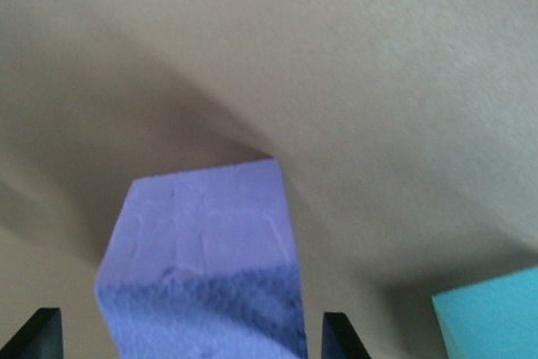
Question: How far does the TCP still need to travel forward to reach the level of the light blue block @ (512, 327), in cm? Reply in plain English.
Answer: Along the gripper's pointing direction, the light blue block @ (512, 327) lies ahead of the fingertips by 1.5 centimetres.

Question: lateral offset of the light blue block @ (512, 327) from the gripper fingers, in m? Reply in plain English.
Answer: To be in line with the light blue block @ (512, 327), the fingertips should slide 0.130 metres to the right.

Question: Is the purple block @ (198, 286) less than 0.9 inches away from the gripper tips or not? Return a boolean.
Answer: false

